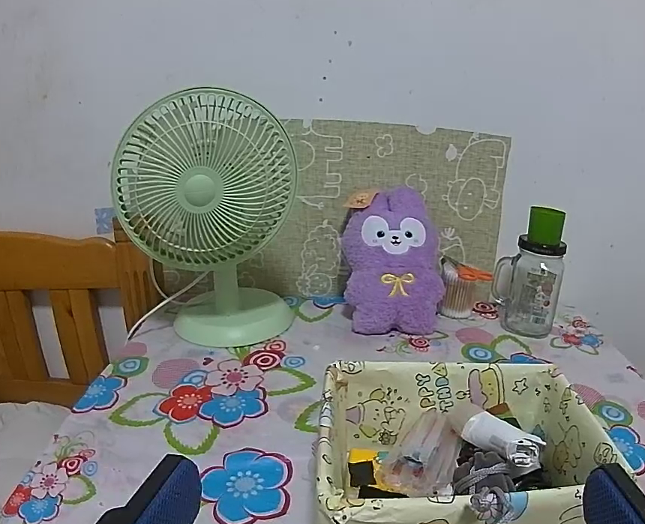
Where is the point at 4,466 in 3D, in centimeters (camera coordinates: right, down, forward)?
(-40.7, 22.8, 43.1)

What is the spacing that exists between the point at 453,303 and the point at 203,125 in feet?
1.444

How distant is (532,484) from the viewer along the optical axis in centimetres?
28.9

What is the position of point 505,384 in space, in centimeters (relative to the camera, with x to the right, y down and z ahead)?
(15.0, 10.0, 34.9)

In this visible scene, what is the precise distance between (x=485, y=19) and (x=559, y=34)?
0.421 ft

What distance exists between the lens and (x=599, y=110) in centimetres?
65.3

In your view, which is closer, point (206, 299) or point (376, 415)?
point (376, 415)

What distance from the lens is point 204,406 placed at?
458mm

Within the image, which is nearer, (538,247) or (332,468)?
(332,468)

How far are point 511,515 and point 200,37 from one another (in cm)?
72.7

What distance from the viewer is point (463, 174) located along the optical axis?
70.1 cm

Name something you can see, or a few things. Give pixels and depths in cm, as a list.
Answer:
- small toothpick holder (460, 291): 66.5 cm
- wooden bed headboard (3, 299): 74.9 cm
- purple plush toy (391, 263): 62.1 cm
- green desk fan (209, 209): 49.6 cm

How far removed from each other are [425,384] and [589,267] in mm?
556

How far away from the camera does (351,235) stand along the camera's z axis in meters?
0.660

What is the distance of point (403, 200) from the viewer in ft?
2.243

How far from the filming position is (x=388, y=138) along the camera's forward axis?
0.691 meters

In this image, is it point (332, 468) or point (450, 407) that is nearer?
point (332, 468)

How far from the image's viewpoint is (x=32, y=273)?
0.731 metres
